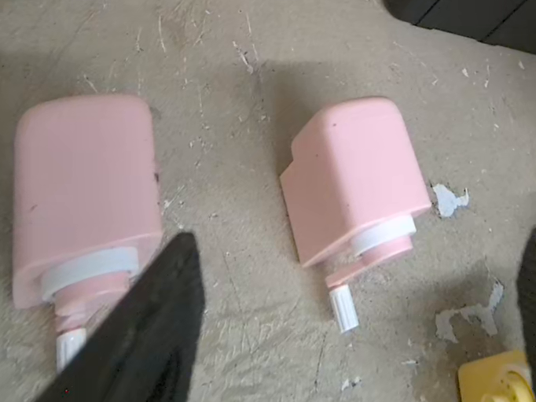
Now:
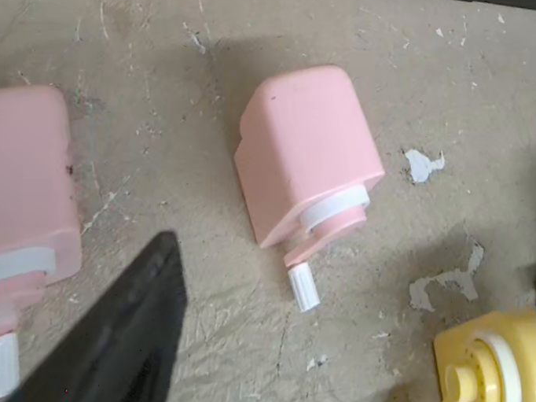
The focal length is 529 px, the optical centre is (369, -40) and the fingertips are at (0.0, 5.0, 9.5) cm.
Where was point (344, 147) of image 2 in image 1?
[396, 178]
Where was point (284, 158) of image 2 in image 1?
[343, 184]
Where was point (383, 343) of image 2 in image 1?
[411, 370]
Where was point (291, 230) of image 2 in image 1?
[333, 253]
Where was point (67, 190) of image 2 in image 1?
[155, 196]
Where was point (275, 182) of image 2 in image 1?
[331, 205]
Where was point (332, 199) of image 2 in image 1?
[383, 227]
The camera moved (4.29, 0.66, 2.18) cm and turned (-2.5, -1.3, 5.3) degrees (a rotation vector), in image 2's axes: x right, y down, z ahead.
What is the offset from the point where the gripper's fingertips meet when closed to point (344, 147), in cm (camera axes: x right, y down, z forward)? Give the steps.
In image 1: (396, 178)
Lens distortion: small
Corrected for the turn = (396, 178) rotated by (2.5, 1.3, -5.3) degrees = (426, 148)
Parallax in x = 426 - 344 = 82 px
Pixels from centre = 426 - 369 = 57 px
Depth = (focal length * move right - pixels from centre * move ahead) / parallax = (529 * 4.29 - 57 * 2.18) / 82 = (2269.41 - 124.26) / 82 = 2145.15 / 82 = 26.2 cm
Right of the camera ~ -1.2 cm
Down from the camera ~ 8.7 cm
Offset = (right, down, depth) - fingertips = (-1.2, 8.7, 26.2) - (0.0, 5.0, 9.5) = (-1.2, 3.7, 16.7) cm
Between the fingers? no
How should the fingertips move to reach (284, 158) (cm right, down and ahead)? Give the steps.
In image 1: (343, 184)
Lens distortion: small
Corrected for the turn = (343, 184) rotated by (2.5, 1.3, -5.3) degrees = (375, 158)
Parallax in x = 375 - 284 = 91 px
Pixels from centre = 375 - 369 = 6 px
Depth = (focal length * move right - pixels from centre * move ahead) / parallax = (529 * 4.29 - 6 * 2.18) / 91 = (2269.41 - 13.08) / 91 = 2256.33 / 91 = 24.8 cm
Right of the camera ~ -4.0 cm
Down from the camera ~ 8.7 cm
Offset = (right, down, depth) - fingertips = (-4.0, 8.7, 24.8) - (0.0, 5.0, 9.5) = (-4.0, 3.7, 15.3) cm
Between the fingers? no
